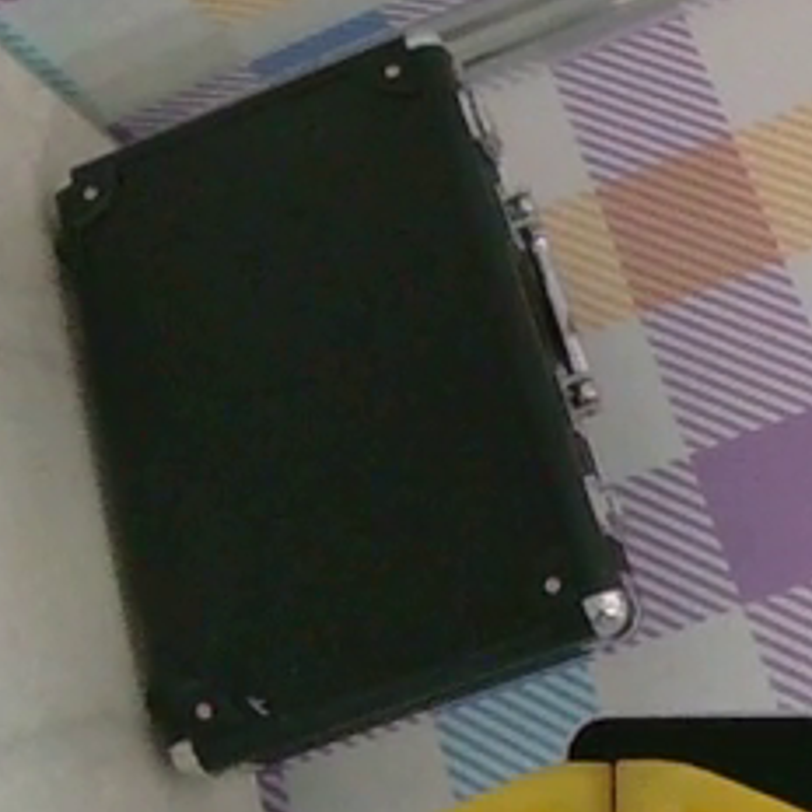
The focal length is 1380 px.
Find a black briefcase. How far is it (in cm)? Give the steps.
Location: (330, 362)
Endpoints: (225, 109), (423, 704)
Apparent size = √((423 − 225)² + (704 − 109)²) = 627 px
Real size ≈ 29.5 cm
Depth = focal length × real size ÷ apparent size = 1380 × 29.5 ÷ 627 = 64.9 cm
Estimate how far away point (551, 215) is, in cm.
82.6
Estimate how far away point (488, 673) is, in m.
0.571
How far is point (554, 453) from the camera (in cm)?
58.1
